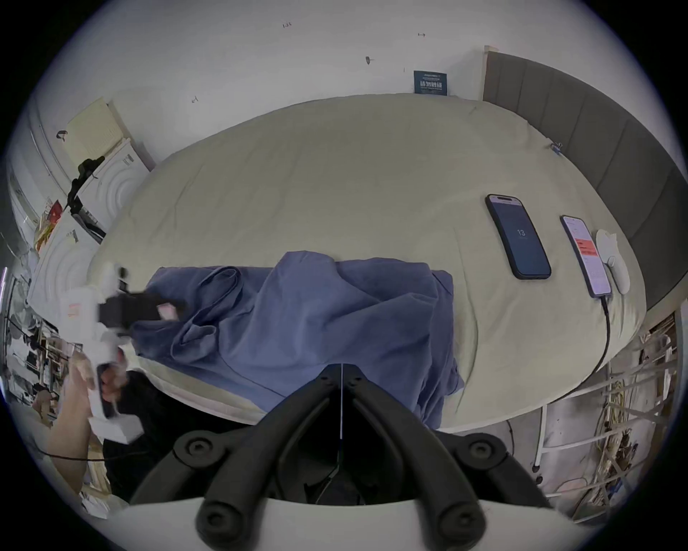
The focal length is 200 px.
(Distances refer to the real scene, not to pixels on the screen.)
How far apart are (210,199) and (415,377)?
490 millimetres

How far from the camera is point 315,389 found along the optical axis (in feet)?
0.25

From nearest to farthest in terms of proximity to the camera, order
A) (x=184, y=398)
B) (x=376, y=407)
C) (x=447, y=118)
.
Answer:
(x=376, y=407) → (x=184, y=398) → (x=447, y=118)

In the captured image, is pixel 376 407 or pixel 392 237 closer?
pixel 376 407

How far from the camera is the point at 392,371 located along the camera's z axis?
0.14 m

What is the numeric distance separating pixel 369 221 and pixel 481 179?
23.1cm

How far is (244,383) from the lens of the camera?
0.561 feet

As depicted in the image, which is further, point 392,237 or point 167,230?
point 167,230

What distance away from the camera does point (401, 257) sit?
9.38 inches

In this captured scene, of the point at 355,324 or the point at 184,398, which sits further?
the point at 184,398

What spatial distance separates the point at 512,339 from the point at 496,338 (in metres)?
0.02

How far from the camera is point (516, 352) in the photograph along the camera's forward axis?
161 mm

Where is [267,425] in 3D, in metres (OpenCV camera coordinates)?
(-0.025, 0.049, 0.052)

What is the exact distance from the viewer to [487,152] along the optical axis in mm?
322

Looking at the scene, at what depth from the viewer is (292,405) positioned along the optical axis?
6.5cm

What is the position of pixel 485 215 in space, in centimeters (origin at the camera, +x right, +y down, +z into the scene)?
(21.2, -9.1, 25.1)

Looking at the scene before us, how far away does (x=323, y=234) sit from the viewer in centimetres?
27.2

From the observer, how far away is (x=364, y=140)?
394 millimetres

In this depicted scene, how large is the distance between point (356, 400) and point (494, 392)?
0.18m

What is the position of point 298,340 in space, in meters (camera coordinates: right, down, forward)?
(-0.037, 0.053, 0.159)

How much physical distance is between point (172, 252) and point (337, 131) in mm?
478

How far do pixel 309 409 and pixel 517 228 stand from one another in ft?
1.10

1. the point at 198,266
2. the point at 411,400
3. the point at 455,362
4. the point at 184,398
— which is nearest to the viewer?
the point at 411,400
